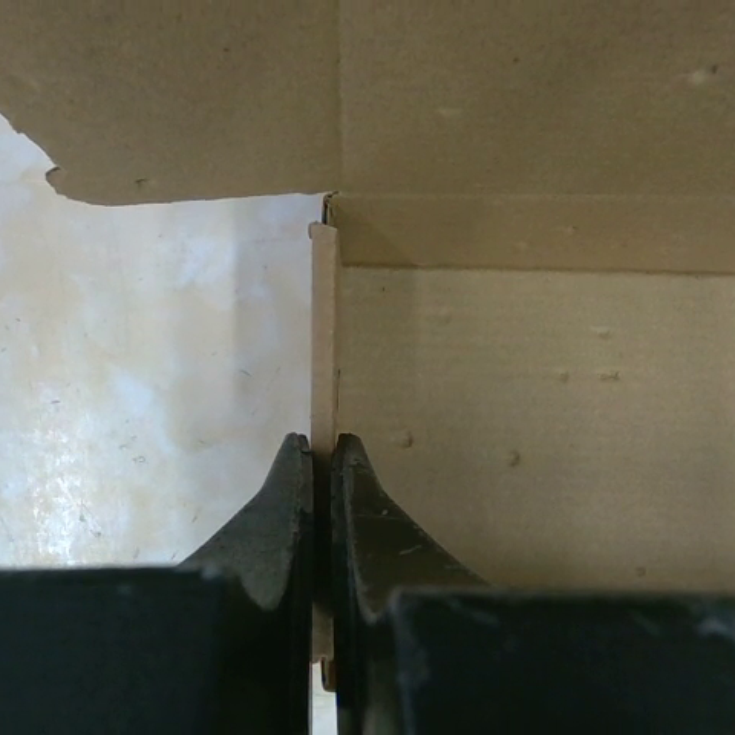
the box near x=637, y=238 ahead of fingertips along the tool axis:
39 millimetres
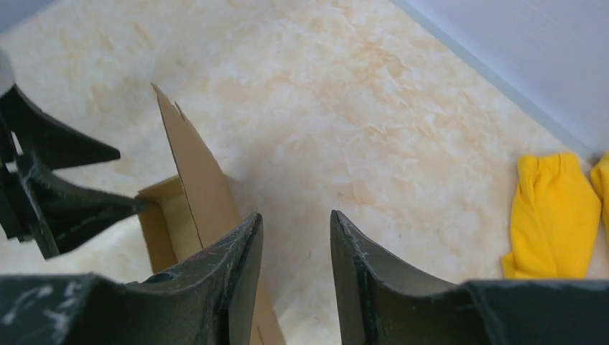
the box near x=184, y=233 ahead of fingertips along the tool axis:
114 millimetres
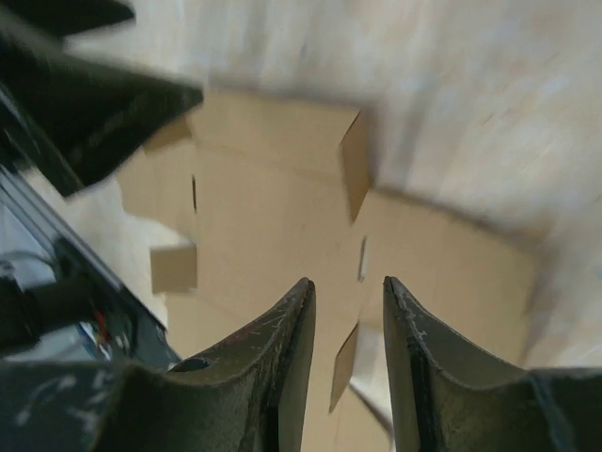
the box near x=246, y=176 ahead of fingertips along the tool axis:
150 millimetres
